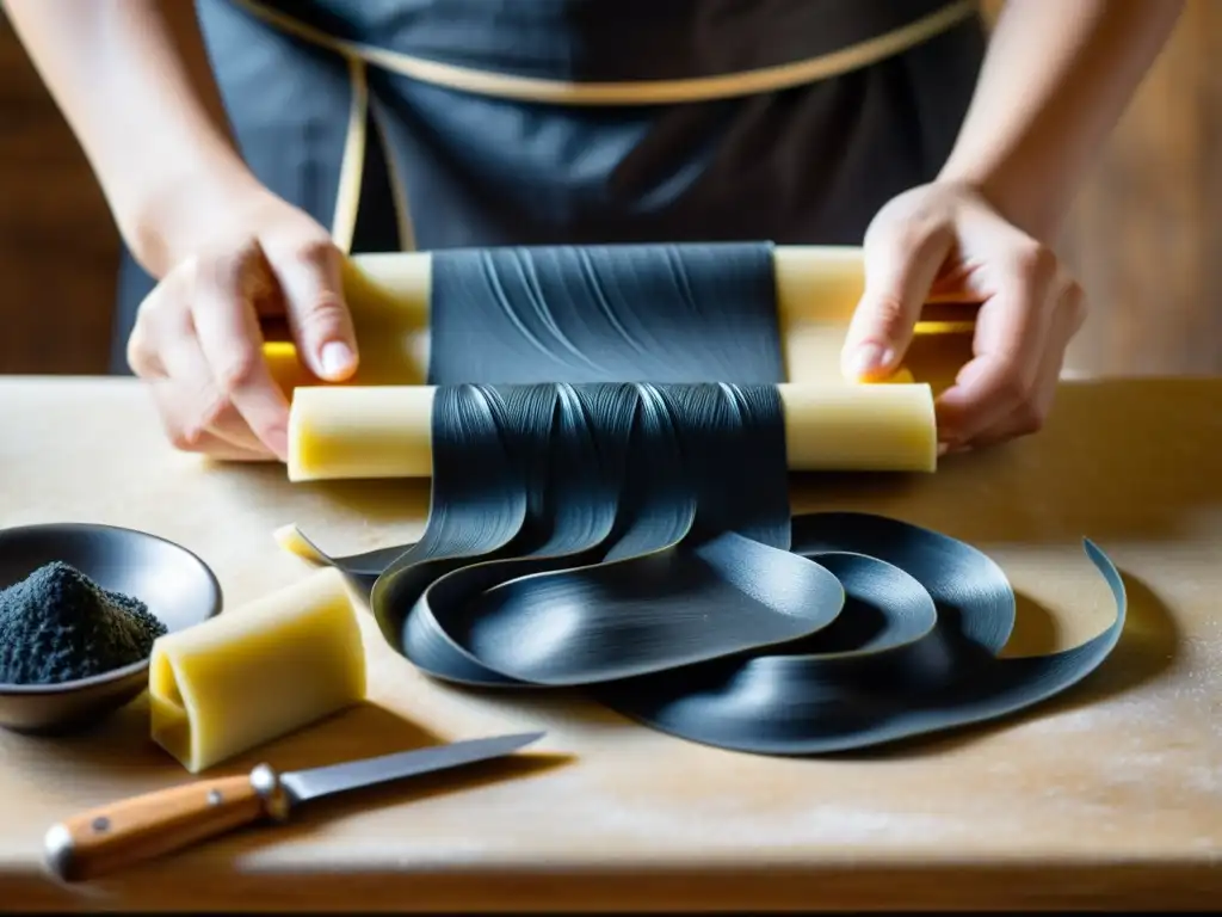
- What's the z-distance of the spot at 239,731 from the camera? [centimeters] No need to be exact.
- About 76 cm
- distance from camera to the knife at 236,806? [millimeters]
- About 724 mm
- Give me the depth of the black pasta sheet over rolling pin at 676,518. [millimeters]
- About 897 mm
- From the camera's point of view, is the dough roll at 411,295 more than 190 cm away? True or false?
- False
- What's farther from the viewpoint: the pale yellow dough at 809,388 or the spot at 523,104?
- The spot at 523,104
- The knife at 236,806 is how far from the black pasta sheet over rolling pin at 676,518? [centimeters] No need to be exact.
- About 26 cm
